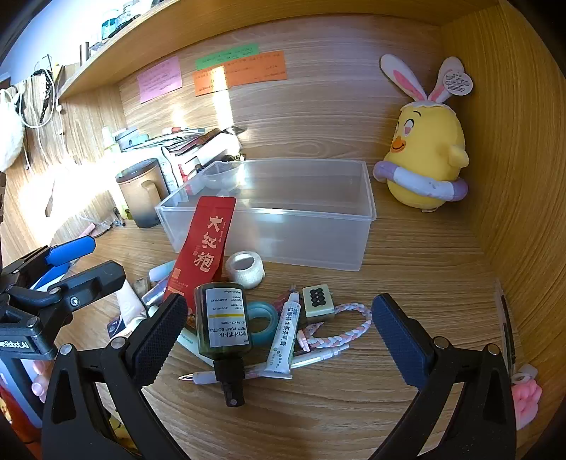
What's the depth to pixel (250, 358)?
=> Pixel (250, 358) appears at a camera distance of 16.4 cm.
What's the depth to pixel (407, 339)?
=> Pixel (407, 339) appears at a camera distance of 6.7 cm.
What's the depth to pixel (187, 186)?
=> Pixel (187, 186) appears at a camera distance of 30.2 cm.
What's the depth to pixel (215, 381)?
=> Pixel (215, 381) appears at a camera distance of 14.2 cm.
